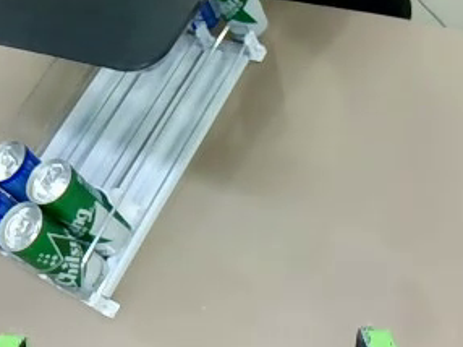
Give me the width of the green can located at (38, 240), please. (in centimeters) 4.7 cm.
